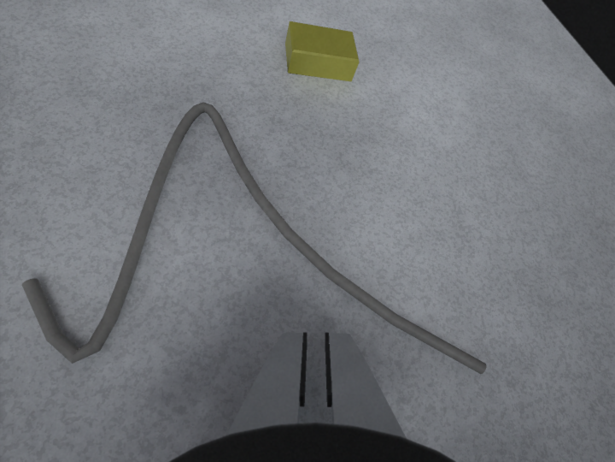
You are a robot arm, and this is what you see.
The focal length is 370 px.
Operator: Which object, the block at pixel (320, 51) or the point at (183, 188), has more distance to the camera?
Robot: the block at pixel (320, 51)
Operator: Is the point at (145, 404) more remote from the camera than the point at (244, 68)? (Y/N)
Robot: N
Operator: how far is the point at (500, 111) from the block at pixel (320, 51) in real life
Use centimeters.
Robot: 12.4cm
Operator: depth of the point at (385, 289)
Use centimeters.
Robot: 15.8cm
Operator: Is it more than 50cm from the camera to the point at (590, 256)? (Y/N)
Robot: N
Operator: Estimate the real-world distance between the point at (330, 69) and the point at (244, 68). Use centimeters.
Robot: 4.7cm
